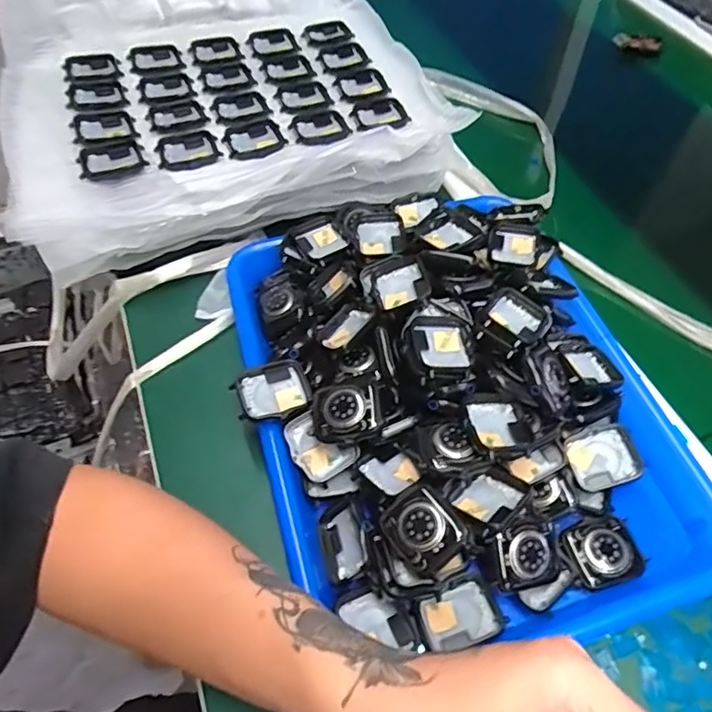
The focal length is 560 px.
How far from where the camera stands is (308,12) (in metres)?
0.64

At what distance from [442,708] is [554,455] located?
0.18m

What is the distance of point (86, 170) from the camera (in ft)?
1.44

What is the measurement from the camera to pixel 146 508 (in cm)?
29.7

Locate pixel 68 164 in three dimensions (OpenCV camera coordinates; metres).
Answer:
(-0.218, -0.146, 0.440)

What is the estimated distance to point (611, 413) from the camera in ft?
1.17

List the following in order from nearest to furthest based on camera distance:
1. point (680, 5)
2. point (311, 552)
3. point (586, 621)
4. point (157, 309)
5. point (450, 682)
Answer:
point (450, 682) → point (586, 621) → point (311, 552) → point (157, 309) → point (680, 5)

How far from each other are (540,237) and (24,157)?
40.2 cm

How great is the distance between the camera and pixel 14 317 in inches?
43.36

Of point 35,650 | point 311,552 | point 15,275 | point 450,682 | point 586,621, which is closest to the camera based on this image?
point 450,682

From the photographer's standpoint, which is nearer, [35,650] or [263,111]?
[263,111]

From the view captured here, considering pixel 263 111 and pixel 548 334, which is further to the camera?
pixel 263 111

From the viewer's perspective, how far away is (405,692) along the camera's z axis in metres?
0.20

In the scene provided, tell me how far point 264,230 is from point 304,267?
0.272ft

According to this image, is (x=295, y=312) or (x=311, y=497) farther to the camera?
(x=295, y=312)

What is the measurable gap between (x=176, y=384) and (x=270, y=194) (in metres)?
0.16

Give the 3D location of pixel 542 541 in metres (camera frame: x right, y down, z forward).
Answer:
(0.103, 0.102, 0.304)

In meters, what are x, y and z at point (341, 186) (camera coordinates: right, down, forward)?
(-0.011, -0.141, 0.465)

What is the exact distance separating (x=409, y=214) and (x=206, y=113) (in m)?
0.20

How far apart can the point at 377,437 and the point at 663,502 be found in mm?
181

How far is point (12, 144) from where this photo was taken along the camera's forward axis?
1.469 ft

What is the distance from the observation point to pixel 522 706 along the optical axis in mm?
185

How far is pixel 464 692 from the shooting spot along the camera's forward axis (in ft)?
0.64
